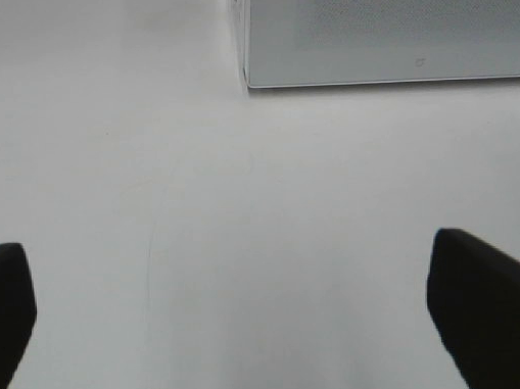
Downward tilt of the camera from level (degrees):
53
